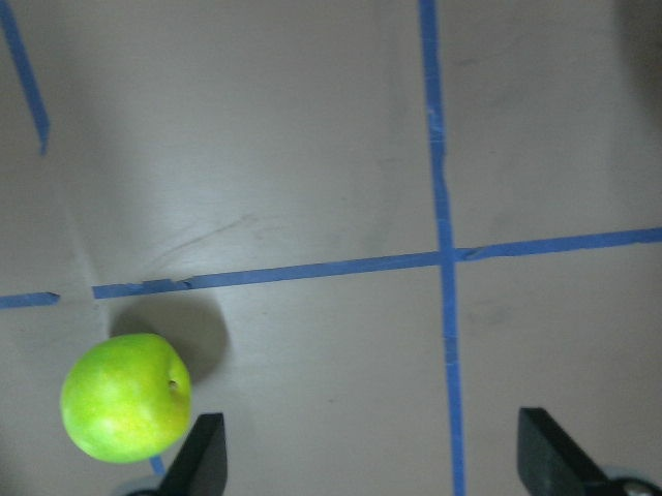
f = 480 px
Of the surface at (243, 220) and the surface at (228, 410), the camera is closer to the surface at (243, 220).
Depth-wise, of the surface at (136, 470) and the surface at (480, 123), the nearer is the surface at (480, 123).
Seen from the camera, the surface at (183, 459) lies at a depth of 4.6 in.
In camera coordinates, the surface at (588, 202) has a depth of 11.8 in.
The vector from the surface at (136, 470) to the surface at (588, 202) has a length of 15.8 in.
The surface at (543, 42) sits 10.6 in from the camera.
